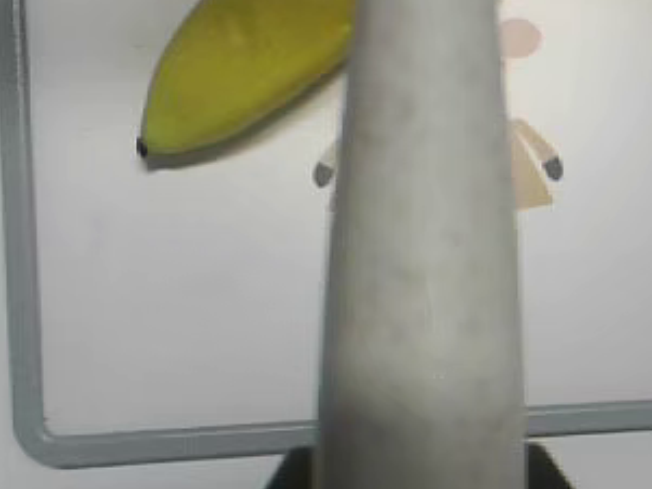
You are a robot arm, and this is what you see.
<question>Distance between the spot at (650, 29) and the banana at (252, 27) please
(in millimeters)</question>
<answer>109 millimeters.</answer>
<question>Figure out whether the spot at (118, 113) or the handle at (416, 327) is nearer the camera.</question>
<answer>The handle at (416, 327).</answer>
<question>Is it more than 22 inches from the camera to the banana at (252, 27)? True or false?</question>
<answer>False.</answer>
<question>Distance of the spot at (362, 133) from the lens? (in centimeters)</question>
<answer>9.0 centimeters.</answer>
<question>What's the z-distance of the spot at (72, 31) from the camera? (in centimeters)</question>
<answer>28.5 centimeters.</answer>
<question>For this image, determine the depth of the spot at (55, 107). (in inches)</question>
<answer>11.2 inches.</answer>
